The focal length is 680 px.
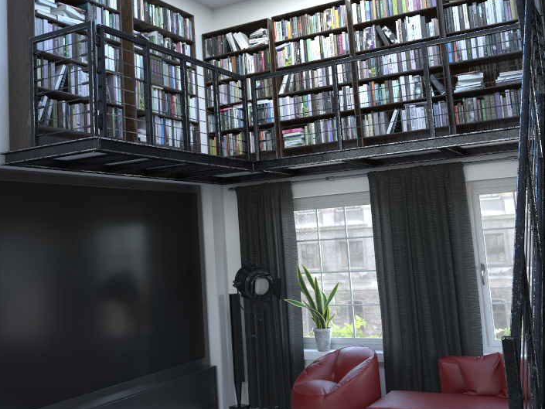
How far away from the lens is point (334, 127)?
22.7 ft

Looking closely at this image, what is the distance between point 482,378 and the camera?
5.92 m

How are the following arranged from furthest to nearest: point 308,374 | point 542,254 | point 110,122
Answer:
1. point 308,374
2. point 110,122
3. point 542,254

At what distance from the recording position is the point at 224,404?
24.6 feet

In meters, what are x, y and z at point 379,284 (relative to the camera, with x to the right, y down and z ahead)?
(1.05, 0.78, 6.88)

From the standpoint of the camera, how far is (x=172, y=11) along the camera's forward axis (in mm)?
6709

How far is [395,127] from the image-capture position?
665 centimetres

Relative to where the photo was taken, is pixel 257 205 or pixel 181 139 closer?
pixel 181 139

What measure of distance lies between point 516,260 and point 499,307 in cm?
403

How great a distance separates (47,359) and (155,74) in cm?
271

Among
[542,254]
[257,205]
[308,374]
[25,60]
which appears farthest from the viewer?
[257,205]

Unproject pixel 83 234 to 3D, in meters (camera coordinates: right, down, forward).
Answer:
(-1.65, 0.26, 5.93)

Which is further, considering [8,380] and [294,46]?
[294,46]

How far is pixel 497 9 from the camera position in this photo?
622cm

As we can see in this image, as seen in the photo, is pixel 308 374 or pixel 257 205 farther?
pixel 257 205

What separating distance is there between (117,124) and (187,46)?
5.02 ft

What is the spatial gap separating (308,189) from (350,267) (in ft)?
3.03

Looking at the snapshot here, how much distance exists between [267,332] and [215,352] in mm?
615

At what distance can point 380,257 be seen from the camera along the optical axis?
6.87 meters

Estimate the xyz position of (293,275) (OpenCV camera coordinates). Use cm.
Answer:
(22, 74, 729)

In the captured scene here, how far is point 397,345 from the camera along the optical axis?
6.76 m

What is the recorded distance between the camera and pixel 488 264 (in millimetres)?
6622

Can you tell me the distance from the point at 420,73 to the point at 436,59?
0.80ft
